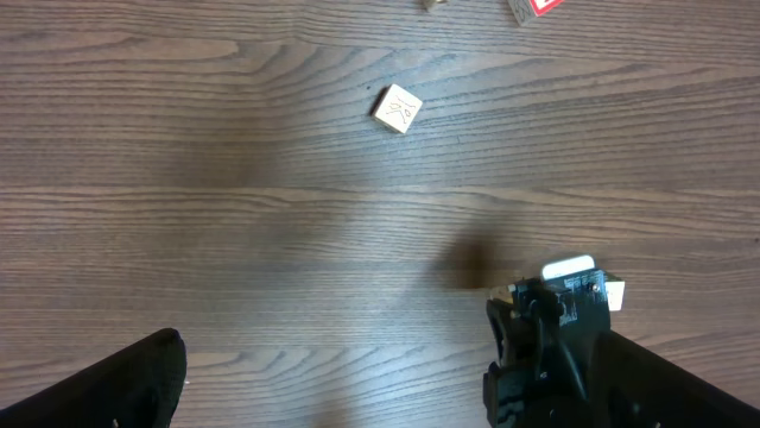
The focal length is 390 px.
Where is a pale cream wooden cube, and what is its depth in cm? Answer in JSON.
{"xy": [399, 105], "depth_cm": 31.5}
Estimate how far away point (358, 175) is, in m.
0.352
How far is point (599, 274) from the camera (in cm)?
25.4
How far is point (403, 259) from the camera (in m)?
0.374
